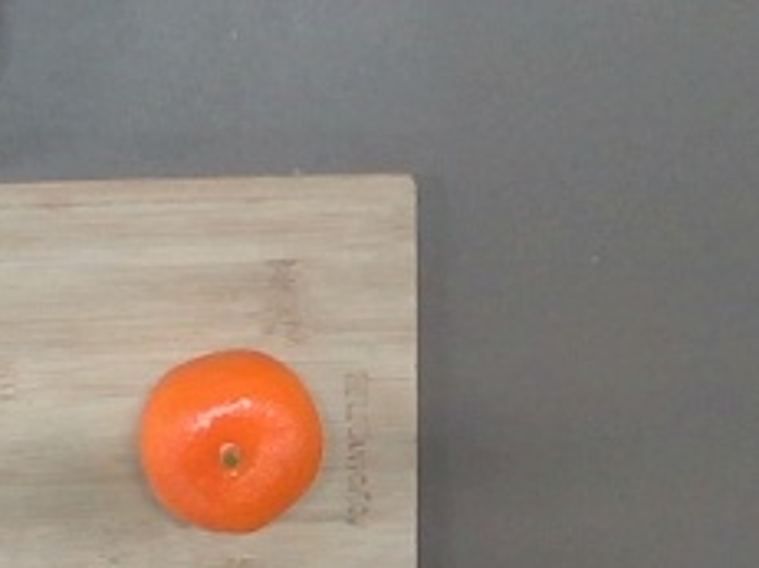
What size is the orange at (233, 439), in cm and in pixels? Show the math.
Real size ≈ 7.1 cm
Edges: (139, 439), (320, 439)
Size in the image = 320 - 139 = 181 px
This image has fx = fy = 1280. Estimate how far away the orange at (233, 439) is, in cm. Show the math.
Distance from the camera = focal length · real size / size in the image = 1280 · 7.1 / 181 = 50.2 cm
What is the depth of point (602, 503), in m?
0.58
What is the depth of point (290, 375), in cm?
52.3
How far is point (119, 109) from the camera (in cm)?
54.0
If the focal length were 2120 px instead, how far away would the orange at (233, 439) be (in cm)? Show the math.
Distance from the camera = focal length · real size / size in the image = 2120 · 7.1 / 181 = 83.2 cm
